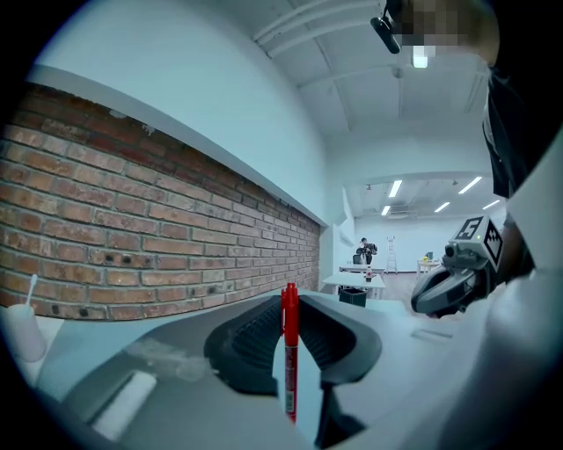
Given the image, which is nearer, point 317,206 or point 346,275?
point 317,206

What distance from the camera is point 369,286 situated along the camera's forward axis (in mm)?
996

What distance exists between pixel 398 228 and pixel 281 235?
6292 millimetres

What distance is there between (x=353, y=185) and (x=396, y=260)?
5056mm

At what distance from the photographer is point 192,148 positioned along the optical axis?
17.54 inches

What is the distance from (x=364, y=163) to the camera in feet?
5.513

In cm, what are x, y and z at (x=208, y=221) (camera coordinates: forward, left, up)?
(52.3, 32.7, 3.2)

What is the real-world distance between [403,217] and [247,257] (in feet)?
22.399

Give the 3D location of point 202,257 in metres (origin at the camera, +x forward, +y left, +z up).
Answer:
(0.492, 0.336, -0.121)

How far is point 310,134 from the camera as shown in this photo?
1374 millimetres

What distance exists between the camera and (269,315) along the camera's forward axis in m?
0.088

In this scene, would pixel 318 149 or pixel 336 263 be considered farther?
pixel 336 263

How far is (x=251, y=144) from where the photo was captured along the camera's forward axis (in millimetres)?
574

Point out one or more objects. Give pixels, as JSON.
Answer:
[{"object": "red marker", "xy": [289, 352]}]

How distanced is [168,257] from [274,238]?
0.645 metres

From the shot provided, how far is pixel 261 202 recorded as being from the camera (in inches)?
32.37

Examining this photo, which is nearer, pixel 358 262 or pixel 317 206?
pixel 317 206

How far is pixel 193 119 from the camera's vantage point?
32.7cm
